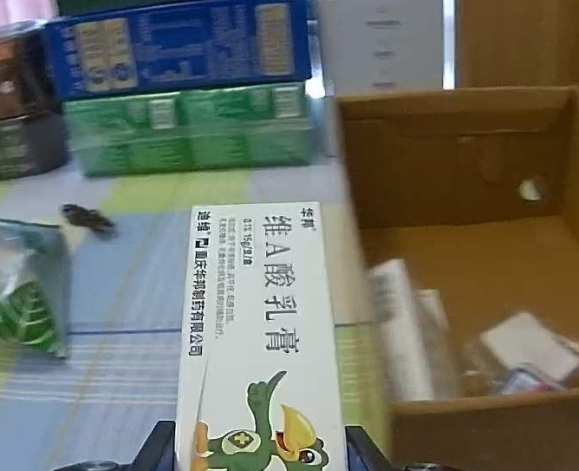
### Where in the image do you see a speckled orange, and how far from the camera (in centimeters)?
I don't see the speckled orange anywhere in the frame.

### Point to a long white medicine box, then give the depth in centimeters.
(x=256, y=378), 14 cm

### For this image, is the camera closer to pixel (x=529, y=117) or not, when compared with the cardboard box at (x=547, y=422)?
No.

